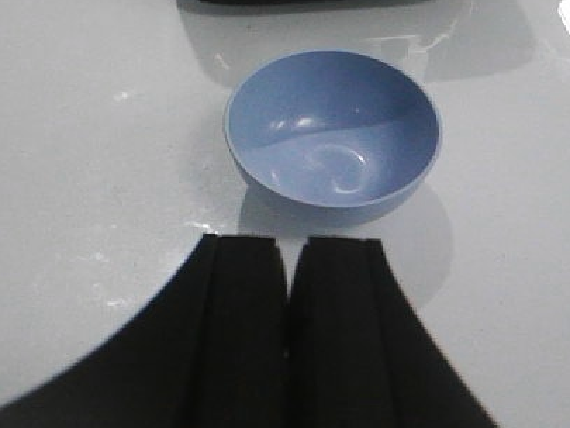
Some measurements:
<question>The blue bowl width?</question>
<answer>around 0.13 m</answer>
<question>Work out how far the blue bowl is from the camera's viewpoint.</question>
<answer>around 0.48 m</answer>
